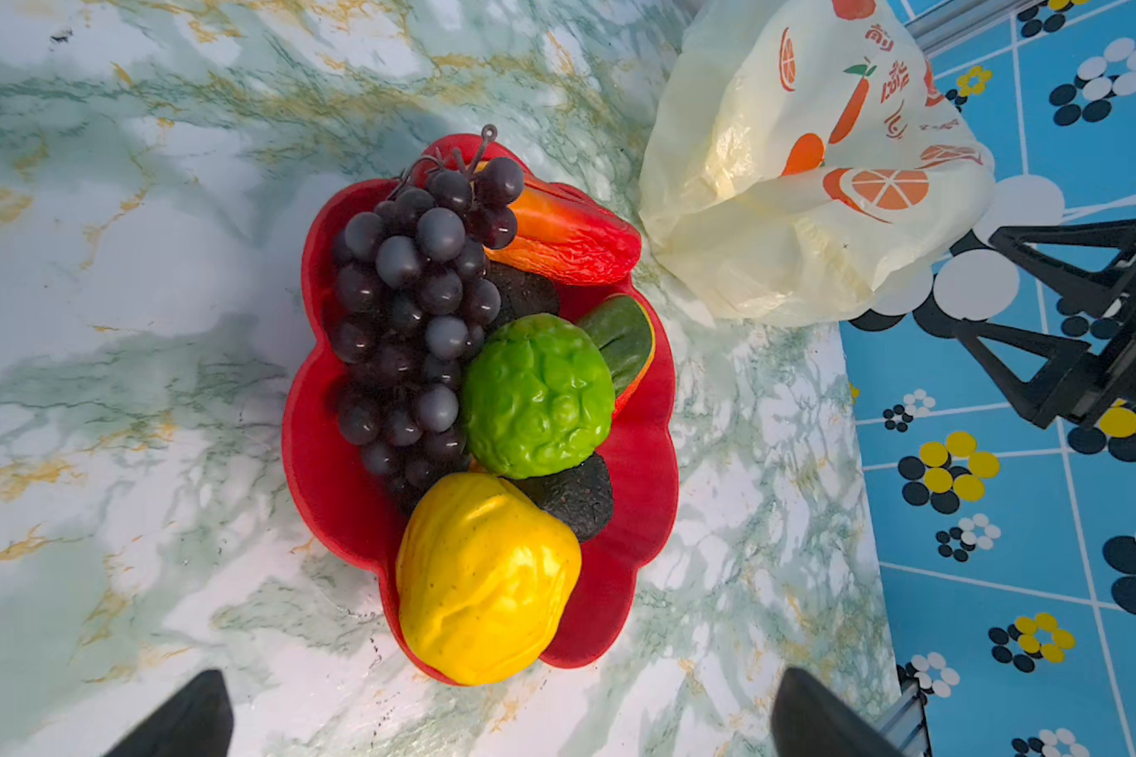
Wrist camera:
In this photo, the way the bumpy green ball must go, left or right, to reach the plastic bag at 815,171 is right.
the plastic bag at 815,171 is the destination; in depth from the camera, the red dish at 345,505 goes farther
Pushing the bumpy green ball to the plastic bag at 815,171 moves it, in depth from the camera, farther
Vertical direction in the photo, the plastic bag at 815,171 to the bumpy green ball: down.
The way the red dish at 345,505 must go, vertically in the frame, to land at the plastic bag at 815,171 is up.
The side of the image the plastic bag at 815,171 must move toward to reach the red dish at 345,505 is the left.
